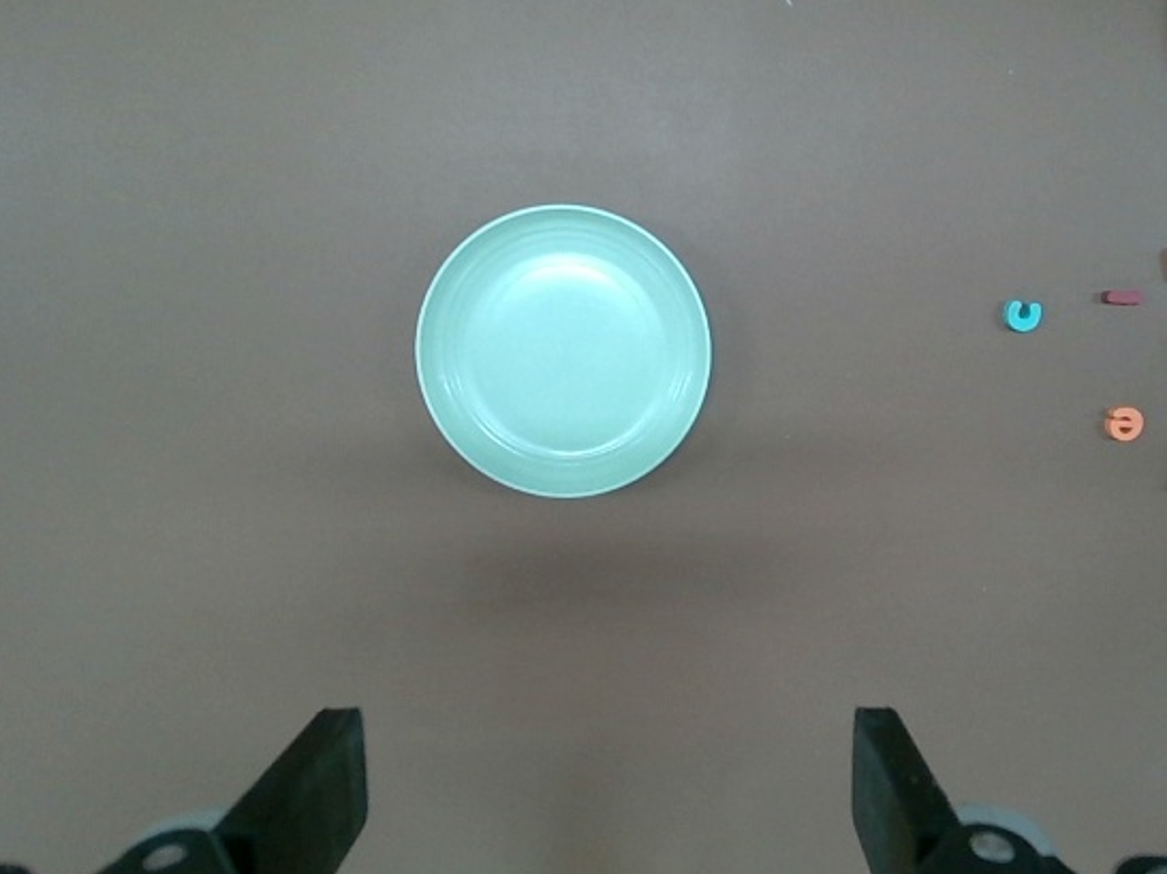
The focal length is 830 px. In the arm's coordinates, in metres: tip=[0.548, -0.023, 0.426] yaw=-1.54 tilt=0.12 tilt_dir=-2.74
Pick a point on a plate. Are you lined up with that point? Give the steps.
Plate: pixel (563, 349)
Where the gripper would land: (620, 380)
Gap right in the picture ≈ -0.039 m
Gap up in the picture ≈ 0.022 m
Picture right, in the arm's axes = (cos(yaw), sin(yaw)) = (cos(-1.54), sin(-1.54)) = (0.031, -1.000)
Picture up, in the arm's axes = (-sin(yaw), cos(yaw)) = (1.000, 0.031)
Move = gap right × picture right + gap up × picture up = -0.039 × (0.031, -1.000) + 0.022 × (1.000, 0.031) = (0.021, 0.040) m
New position = tip + move = (0.548, -0.023) + (0.021, 0.040) = (0.569, 0.017) m
Distance to move = √(0.021² + 0.040²) = 0.045 m
Lined up (within 0.02 m)? 0.045 ≥ 0.02, so no
